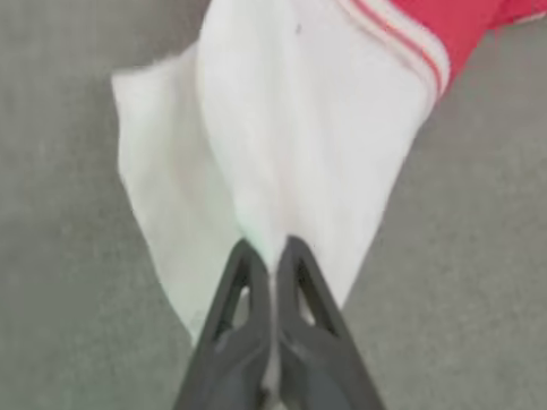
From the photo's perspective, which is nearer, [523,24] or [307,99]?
[307,99]

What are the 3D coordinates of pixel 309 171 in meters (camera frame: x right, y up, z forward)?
(0.008, 0.008, 0.127)

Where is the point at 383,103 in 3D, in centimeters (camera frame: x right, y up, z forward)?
(3.0, 2.7, 15.0)

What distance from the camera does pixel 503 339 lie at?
0.186 m

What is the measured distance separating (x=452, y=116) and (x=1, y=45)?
158 millimetres

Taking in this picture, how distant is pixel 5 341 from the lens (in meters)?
0.159

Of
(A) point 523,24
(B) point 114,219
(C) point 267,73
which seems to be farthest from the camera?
(A) point 523,24

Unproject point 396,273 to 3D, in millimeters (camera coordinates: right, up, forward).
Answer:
(41, -23, 184)

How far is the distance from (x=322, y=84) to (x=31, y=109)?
3.85 inches

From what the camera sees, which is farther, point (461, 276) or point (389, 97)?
point (461, 276)

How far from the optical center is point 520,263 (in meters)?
0.194

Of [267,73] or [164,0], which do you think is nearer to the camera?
[267,73]

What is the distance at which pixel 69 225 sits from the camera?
0.170 m

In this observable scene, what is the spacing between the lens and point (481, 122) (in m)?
0.205

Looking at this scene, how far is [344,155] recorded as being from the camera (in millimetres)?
138

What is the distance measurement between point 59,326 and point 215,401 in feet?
0.362

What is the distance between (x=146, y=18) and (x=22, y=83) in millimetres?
47

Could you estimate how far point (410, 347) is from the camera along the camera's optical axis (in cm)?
17.9

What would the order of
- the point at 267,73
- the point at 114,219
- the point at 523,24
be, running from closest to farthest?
the point at 267,73
the point at 114,219
the point at 523,24

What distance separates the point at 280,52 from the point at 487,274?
110mm

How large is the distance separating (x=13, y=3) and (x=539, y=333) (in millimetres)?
213

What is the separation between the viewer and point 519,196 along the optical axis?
0.655 ft

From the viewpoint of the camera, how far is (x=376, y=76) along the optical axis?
0.496 feet
